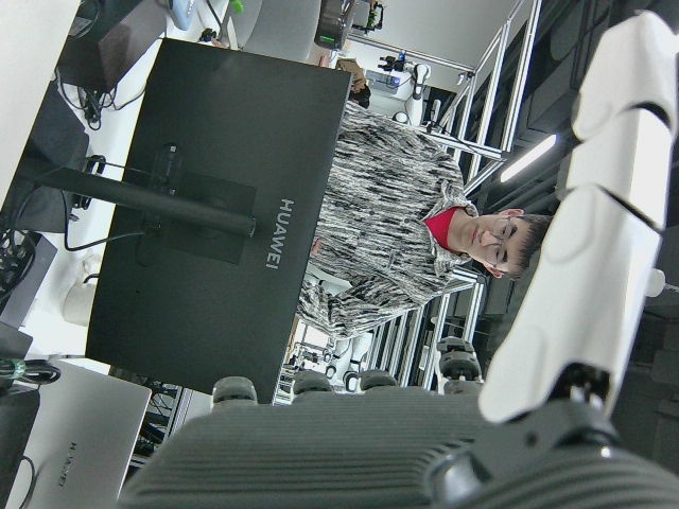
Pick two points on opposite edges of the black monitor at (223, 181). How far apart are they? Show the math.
Physical size ≈ 52.3 cm
Edges: (174, 383), (255, 56)
Size in the image = √((255 − 174)² + (383 − 56)²) = 337 px
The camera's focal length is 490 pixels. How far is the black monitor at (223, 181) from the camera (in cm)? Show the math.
Depth = focal length × physical size ÷ size in the image = 490 × 52.3 ÷ 337 = 76.0 cm
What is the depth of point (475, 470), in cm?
8.4
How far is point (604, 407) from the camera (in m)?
0.084
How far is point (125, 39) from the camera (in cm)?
73.1
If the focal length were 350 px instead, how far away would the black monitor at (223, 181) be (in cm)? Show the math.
Depth = focal length × physical size ÷ size in the image = 350 × 52.3 ÷ 337 = 54.3 cm
